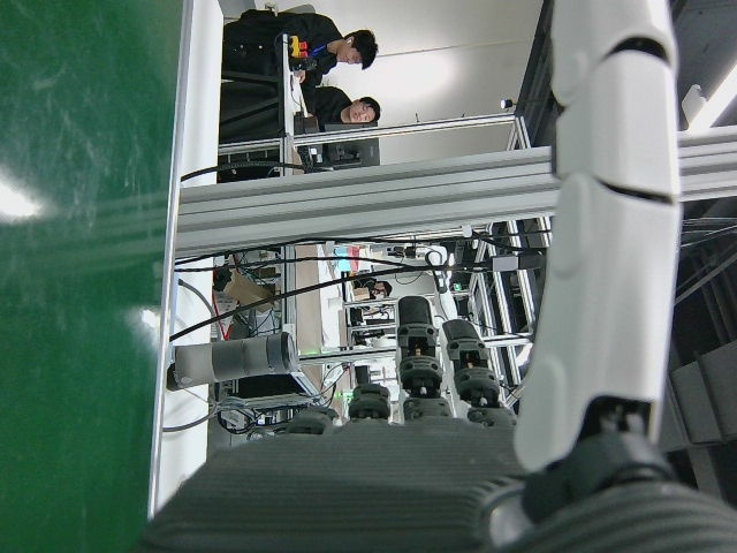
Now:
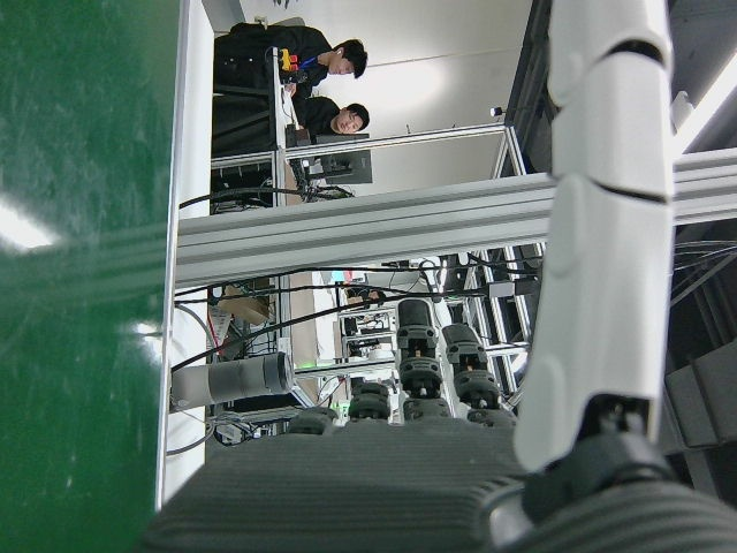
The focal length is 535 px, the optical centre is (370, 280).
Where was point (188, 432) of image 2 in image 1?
[191, 410]
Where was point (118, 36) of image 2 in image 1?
out of view
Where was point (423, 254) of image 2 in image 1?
[426, 227]
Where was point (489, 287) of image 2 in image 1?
[493, 261]
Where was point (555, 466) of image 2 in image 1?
on the gripper
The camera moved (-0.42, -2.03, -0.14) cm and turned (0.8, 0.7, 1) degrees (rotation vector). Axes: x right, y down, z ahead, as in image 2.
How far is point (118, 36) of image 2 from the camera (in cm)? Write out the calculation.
Match in image 1: out of view, so can't triangulate
Depth by eye ≈ 29.8 cm
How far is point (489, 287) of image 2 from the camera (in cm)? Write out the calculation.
Match in image 1: (493, 261)
Lens distortion: small
With the camera's turn undone = (493, 261) rotated by (-0.8, -0.7, -1) degrees = (486, 266)
Shift in y = 266 − 287 = -21 px
Pixels from centre = 266 − 280 = -14 px
Depth = (focal length × move down − pixels from centre × move ahead) / shift = (535 × (-2.03) − (-14) × (-0.14)) / (-21) = (-1086.05 − 1.96) / (-21) = -1088.01 / (-21) = 51.8 cm
